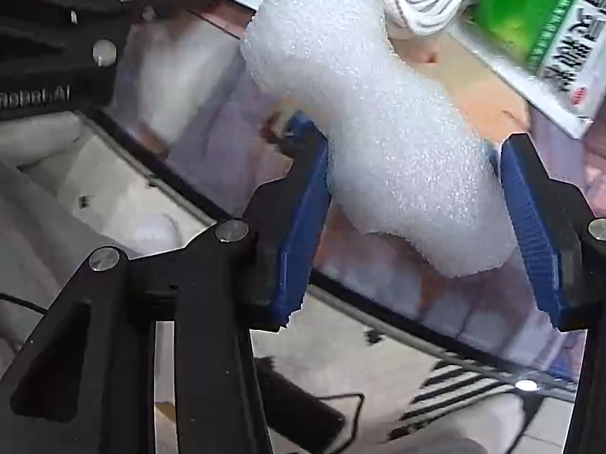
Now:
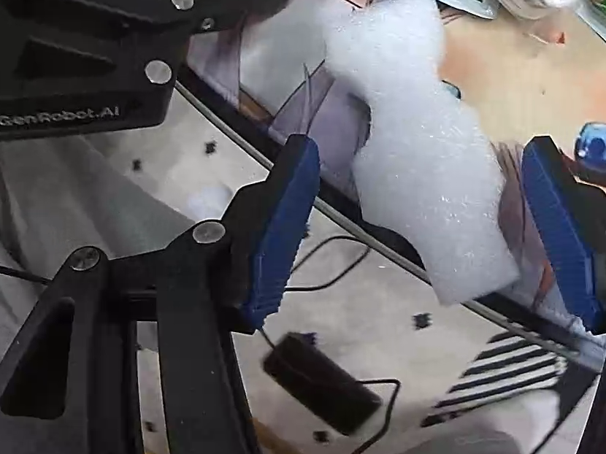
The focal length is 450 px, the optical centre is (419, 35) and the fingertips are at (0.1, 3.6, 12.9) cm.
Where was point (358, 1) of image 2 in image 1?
[240, 34]
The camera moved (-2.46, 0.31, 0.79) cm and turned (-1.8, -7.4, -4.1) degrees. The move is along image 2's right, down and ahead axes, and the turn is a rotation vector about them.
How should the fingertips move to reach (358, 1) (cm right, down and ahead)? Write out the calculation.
In image 1: (240, 34)
Lens distortion: too large to triangulate
Estimated depth ≈ 16.9 cm
Right of the camera = (x - centre x) · depth / focal length = (358 - 419) · 16.9 / 450 = -2.3 cm
Down from the camera = (y - centre y) · depth / focal length = (1 - 35) · 16.9 / 450 = -1.3 cm
From the fingertips = (right, down, depth) - fingertips = (-2.3, -1.3, 16.9) - (0.1, 3.6, 12.9) = (-2.4, -4.9, 4.0) cm
Is that point where the fingertips would close? no
